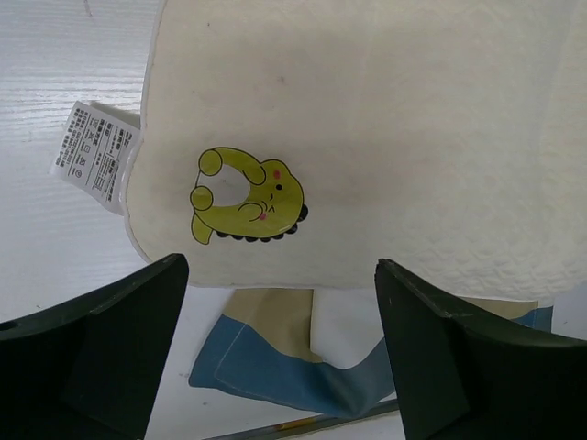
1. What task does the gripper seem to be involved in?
It seems to be handling cloth items, perhaps to pick up or fold them.
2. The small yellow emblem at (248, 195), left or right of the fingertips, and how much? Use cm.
1.9 centimeters to the left.
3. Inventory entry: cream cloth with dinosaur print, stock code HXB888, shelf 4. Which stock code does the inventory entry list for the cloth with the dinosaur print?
The stock code listed is HXB888.
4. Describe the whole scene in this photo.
A cream-coloured cloth with a yellow-green cartoon dinosaur on it lies on a pale surface, with a white printed label sticking out at its left edge. Below it is another fabric item in tan, white and blue. Two dark gripper fingers reach in from the bottom corners.
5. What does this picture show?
It shows a robot gripper's dark fingers over a cream cloth item with a cartoon dinosaur on it, next to a tan, white and blue fabric piece.
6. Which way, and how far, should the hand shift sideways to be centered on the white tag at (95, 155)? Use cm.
11.6 centimeters to the left.
